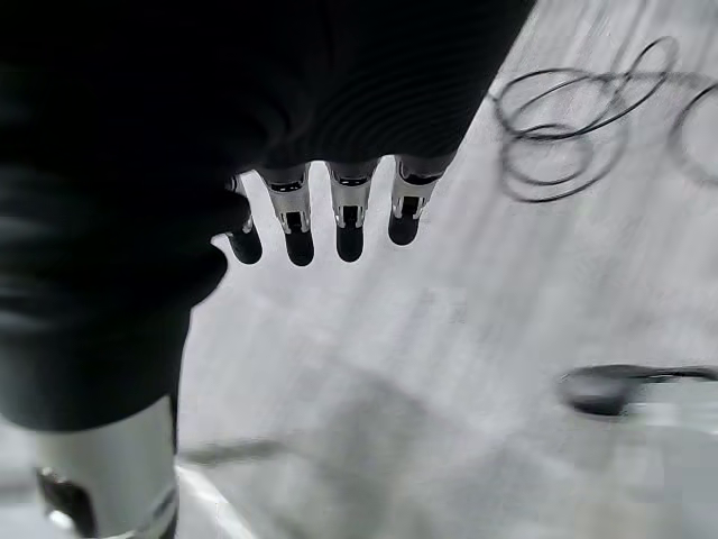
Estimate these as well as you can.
Quick one: the spot at (34, 448) or the spot at (617, 357), which is farther out from the camera? Answer in a sentence.
Answer:
The spot at (617, 357), it's more distant.
Quick one: the spot at (29, 345) or the spot at (535, 344), which is farther out from the camera? Answer in a sentence.
Answer:
The spot at (535, 344), it's more distant.
What's the depth of the spot at (469, 349) in this frame? (Unit: inches) Answer in a sentence.
Answer:
The depth is 24.0 inches.
Estimate the camera's range to the spot at (482, 274). (Unit: inches) Tell me briefly.
Answer:
Roughly 24.8 inches from the viewpoint.
Guess how far the spot at (387, 402) is from the lens. (Unit: inches) Answer in a sentence.
Answer:
The depth is 24.9 inches.
Roughly how far is the spot at (387, 402) from the spot at (29, 345) in the actual scene? (Unit: inches) Tell me briefly.
Answer:
24.6 inches
